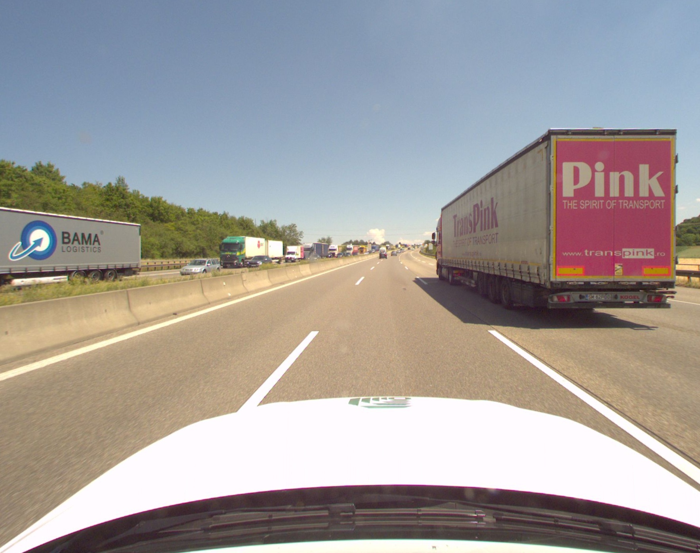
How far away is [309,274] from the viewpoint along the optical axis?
2821 centimetres

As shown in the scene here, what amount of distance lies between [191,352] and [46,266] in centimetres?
2042

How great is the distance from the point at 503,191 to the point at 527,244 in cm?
222

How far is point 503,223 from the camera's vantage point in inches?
402

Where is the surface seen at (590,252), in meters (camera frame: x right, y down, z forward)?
(3.92, -0.39, 5.97)

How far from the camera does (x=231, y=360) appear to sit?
5.86 meters

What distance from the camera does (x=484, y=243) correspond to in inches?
482

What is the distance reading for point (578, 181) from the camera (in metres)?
6.39

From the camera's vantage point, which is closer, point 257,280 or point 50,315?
point 50,315

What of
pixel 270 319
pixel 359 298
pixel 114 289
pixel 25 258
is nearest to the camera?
pixel 270 319

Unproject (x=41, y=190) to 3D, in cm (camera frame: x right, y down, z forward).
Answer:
(-3951, -1106, 5184)

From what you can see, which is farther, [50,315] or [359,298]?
[359,298]

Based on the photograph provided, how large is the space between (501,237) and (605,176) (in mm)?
4128

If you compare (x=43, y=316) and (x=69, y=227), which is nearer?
(x=43, y=316)

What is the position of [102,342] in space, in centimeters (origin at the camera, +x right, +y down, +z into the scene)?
(-441, 114, 731)

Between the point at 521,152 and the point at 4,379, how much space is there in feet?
33.1

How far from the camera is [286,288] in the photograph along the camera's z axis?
17791mm

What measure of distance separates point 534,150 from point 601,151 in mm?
1744

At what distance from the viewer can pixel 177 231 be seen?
246 ft

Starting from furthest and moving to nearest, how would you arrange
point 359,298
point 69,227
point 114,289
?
point 69,227 > point 359,298 > point 114,289

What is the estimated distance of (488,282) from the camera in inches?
488

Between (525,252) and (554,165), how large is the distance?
7.41 ft

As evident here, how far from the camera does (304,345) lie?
6.69m
